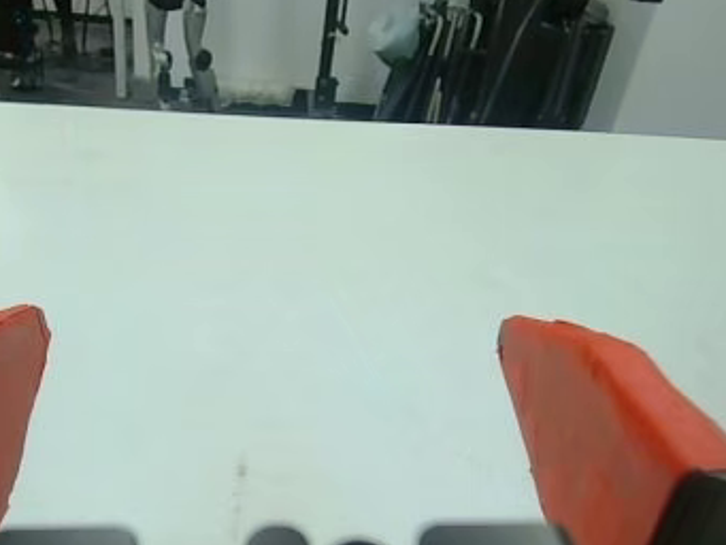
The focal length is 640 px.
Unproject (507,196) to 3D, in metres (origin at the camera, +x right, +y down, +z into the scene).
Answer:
(0.106, -0.054, 0.514)

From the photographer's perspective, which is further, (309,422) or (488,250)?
(488,250)

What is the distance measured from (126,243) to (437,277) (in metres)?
0.171

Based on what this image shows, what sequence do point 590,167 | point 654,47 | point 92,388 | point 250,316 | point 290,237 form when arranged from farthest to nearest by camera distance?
point 654,47
point 590,167
point 290,237
point 250,316
point 92,388

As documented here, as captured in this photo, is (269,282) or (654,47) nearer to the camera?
(269,282)

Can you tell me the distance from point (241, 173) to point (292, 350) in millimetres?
238

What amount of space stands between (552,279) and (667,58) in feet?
9.000

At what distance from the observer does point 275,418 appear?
9.06 inches

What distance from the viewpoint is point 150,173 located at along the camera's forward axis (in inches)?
17.79

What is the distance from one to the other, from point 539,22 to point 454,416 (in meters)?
2.258

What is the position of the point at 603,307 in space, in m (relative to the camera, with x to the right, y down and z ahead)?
(0.127, 0.020, 0.362)

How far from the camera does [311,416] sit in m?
0.234

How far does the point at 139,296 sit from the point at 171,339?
41 millimetres

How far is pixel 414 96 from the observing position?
327.9cm

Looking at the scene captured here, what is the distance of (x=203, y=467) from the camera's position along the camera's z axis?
0.199 m

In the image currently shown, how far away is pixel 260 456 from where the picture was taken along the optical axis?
0.209 m

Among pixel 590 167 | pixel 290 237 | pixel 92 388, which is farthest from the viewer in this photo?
pixel 590 167

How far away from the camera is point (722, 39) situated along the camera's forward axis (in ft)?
8.929

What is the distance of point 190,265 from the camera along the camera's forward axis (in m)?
0.333

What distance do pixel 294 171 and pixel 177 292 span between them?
21.9 centimetres

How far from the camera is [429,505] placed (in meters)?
0.203

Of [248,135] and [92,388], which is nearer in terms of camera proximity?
[92,388]

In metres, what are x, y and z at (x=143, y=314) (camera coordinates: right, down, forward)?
(-0.098, 0.018, 0.280)
